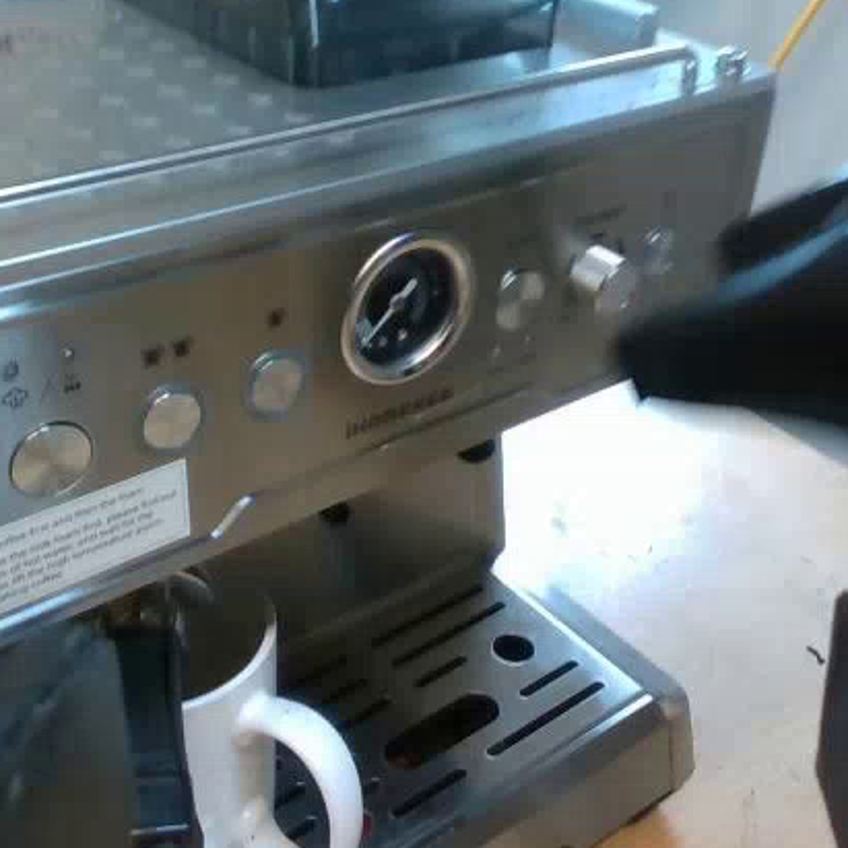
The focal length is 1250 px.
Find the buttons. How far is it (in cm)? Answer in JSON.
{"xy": [172, 413], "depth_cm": 30.0}
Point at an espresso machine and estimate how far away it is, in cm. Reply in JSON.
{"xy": [277, 205], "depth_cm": 29.8}
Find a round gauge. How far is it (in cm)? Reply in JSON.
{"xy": [407, 306], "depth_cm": 34.1}
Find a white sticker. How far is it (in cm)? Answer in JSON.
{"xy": [48, 545], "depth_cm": 29.3}
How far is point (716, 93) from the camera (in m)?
0.388
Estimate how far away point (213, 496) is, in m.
0.321
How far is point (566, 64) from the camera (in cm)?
39.6
